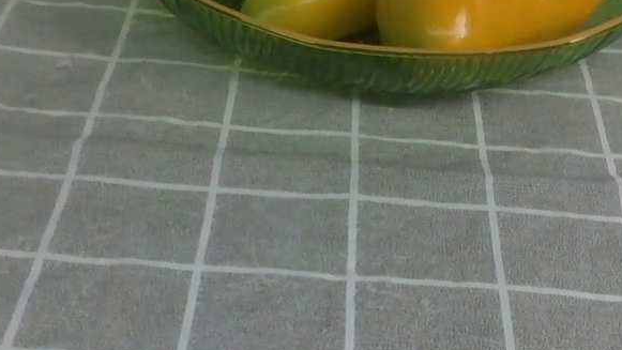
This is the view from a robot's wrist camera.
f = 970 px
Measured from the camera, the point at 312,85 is 0.393 m away.
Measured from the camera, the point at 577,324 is 0.294 m away.
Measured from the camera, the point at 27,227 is 0.318 m away.
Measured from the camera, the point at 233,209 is 0.331 m away.
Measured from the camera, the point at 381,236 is 0.323 m away.
